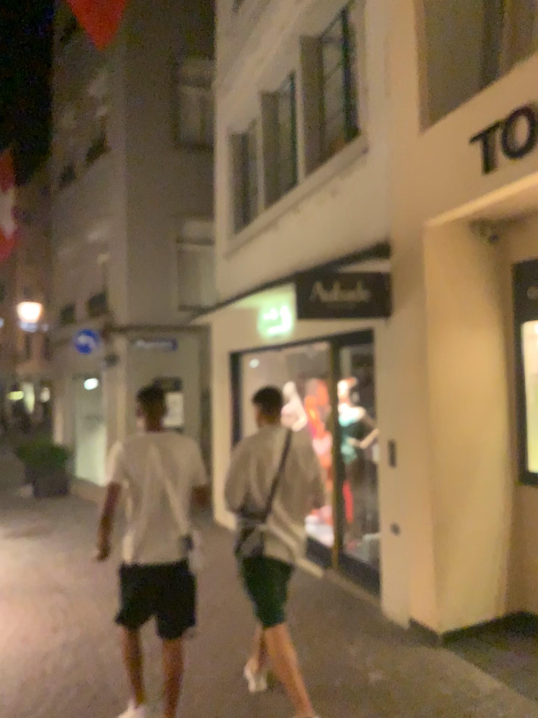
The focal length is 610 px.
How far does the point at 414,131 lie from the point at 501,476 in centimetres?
252

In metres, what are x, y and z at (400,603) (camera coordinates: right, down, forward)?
(1.00, 1.89, 4.61)

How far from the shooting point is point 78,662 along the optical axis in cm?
408

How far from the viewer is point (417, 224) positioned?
4344 mm

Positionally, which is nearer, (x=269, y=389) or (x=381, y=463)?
(x=269, y=389)

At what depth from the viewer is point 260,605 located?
10.5 feet

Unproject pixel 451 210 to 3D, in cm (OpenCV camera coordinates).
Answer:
(118, -90, 393)

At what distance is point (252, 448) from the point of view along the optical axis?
3291 millimetres

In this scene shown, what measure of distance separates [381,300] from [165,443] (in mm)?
2208

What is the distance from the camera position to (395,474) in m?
4.70

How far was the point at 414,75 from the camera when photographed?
428 centimetres

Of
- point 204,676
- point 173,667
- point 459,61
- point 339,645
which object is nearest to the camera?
point 173,667

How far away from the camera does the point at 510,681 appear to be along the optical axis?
139 inches

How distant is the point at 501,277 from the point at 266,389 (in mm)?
2130

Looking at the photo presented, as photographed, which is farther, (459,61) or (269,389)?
(459,61)

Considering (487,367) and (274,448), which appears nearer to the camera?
(274,448)

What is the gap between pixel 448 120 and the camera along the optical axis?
393 cm

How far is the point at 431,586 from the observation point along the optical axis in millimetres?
4219

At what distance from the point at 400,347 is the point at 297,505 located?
173 cm

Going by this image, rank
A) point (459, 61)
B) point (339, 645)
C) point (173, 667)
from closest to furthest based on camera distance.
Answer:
point (173, 667)
point (339, 645)
point (459, 61)

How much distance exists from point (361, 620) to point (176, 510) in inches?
87.5

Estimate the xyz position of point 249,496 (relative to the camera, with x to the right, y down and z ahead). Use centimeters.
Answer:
(-10, 77, 326)

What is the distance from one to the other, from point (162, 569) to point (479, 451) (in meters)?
2.40
